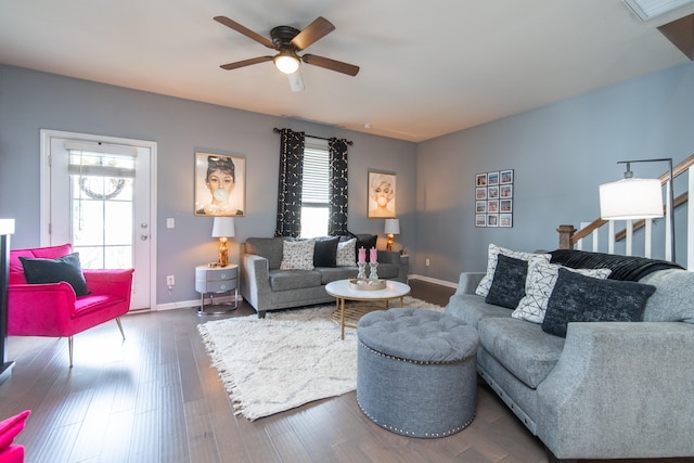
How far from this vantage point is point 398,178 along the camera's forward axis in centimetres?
570

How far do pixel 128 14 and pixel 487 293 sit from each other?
3.47 metres

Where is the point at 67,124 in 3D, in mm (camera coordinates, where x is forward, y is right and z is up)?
(3248, -2965, 1140)

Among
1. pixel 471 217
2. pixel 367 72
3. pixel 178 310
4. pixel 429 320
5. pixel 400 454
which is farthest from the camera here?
pixel 471 217

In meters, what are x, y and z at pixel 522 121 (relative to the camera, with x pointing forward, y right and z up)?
(4.21, 2.41, 1.51)

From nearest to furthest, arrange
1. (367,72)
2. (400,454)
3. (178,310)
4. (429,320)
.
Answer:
(400,454) < (429,320) < (367,72) < (178,310)

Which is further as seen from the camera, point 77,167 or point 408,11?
point 77,167

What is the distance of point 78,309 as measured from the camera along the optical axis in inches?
90.4

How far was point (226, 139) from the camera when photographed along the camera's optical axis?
161 inches

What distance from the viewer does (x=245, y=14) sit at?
7.37 ft

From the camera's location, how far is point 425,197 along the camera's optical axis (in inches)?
226

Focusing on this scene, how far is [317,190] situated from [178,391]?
3.40 m

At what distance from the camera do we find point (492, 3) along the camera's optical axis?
210 centimetres

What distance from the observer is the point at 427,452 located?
4.89 ft

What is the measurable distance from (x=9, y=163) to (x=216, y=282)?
90.0 inches

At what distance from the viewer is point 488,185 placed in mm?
4652

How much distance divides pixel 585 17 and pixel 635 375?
7.94ft

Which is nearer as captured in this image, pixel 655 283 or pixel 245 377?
pixel 655 283

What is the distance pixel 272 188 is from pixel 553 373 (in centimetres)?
387

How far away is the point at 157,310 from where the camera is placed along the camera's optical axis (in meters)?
3.70

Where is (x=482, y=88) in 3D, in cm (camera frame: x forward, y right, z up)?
(345, 152, 161)

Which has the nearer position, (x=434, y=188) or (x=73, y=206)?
(x=73, y=206)

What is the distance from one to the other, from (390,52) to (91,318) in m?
3.34
